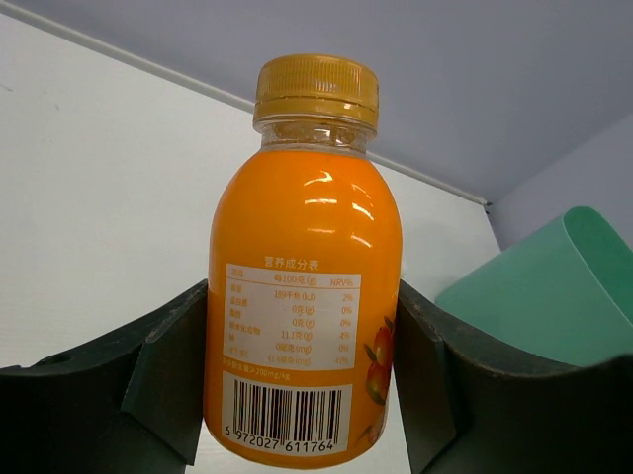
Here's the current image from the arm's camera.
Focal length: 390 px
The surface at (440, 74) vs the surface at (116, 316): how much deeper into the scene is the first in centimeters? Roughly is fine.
The surface at (440, 74) sits 29 cm further back.
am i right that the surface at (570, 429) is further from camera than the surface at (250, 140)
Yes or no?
no
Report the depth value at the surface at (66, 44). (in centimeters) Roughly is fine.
54 cm.
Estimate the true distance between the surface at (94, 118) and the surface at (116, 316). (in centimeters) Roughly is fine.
Roughly 28 cm in a straight line.
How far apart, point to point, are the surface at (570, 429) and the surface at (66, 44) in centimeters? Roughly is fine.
Best guess: 70 cm.
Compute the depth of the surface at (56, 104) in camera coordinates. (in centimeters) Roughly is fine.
49 cm from the camera.
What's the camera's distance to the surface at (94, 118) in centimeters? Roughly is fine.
That's 51 cm.
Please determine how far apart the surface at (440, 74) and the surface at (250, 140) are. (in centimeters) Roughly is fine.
I get 36 cm.
